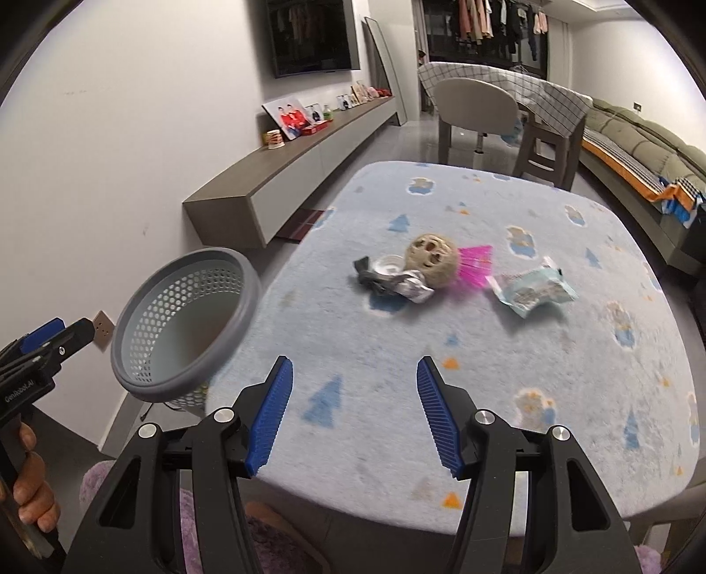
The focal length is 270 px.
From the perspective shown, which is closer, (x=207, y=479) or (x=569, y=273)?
(x=207, y=479)

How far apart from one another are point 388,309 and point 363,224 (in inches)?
7.21

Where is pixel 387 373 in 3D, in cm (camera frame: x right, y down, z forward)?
(3.2, 7.0, 25.5)

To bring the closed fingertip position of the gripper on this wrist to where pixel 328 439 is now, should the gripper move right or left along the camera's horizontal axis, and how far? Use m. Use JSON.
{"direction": "left", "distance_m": 0.024}

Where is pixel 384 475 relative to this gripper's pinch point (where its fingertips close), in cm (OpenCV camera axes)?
(2.4, 10.7, 6.0)

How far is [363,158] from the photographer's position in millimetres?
1890

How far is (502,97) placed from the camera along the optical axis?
0.684 metres

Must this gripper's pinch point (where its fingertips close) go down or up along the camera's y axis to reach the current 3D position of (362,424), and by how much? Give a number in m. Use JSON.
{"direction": "down", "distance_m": 0.072}

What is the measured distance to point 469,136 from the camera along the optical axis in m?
2.362

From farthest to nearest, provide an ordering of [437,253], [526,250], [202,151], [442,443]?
[202,151]
[526,250]
[437,253]
[442,443]

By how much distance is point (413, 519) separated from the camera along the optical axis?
16.0 centimetres

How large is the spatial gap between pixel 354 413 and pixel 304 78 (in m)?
1.845

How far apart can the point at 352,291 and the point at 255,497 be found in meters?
0.581

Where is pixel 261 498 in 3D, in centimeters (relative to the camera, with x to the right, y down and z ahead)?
(-22.7, 48.5, 50.9)

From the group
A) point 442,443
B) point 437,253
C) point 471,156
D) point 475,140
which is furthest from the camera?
point 475,140

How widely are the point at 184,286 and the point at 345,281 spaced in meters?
0.312

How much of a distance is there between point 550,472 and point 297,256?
15.12 inches

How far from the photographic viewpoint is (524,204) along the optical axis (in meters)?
0.449

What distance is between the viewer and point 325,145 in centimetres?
111.5

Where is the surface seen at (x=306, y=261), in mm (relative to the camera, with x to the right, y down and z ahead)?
(-67, -56, 379)

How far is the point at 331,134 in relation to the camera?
1146 mm

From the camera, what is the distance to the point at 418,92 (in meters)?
2.668

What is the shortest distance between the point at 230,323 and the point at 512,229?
0.448 meters

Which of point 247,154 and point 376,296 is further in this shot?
point 247,154

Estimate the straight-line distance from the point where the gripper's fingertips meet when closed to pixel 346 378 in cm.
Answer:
13.2

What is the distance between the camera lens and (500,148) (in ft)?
6.824

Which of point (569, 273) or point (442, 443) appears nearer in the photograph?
point (442, 443)
